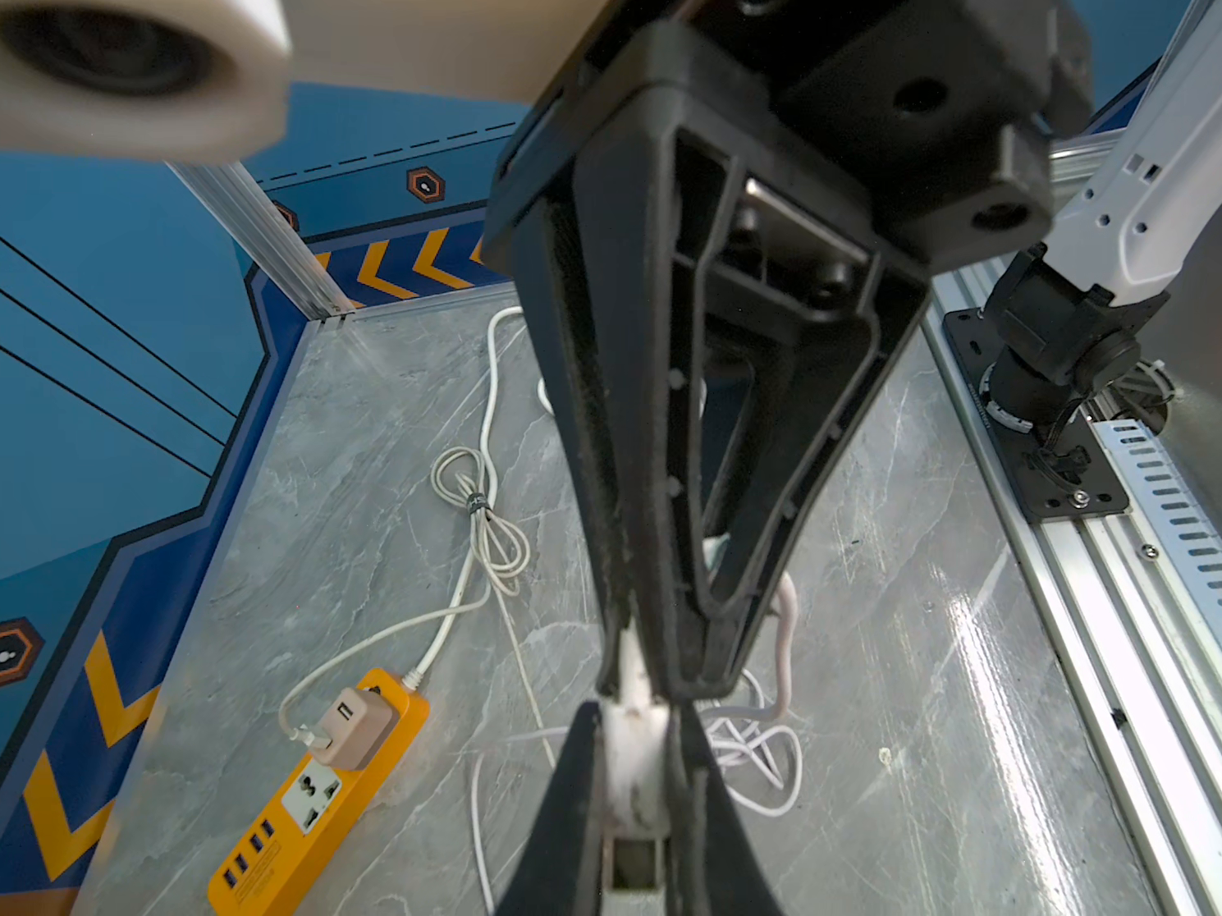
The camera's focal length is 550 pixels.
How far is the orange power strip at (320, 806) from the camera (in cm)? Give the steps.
Real span ≈ 5.5 cm
Edge pixels: (287, 781), (350, 828)
Apparent span = √((350 − 287)² + (828 − 781)²) = 79 px
Distance from the camera = focal length × real span / apparent span = 550 × 5.5 / 79 = 38.3 cm
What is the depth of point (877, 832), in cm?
34.3
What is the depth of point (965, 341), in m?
0.51
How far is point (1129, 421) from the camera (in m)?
0.45
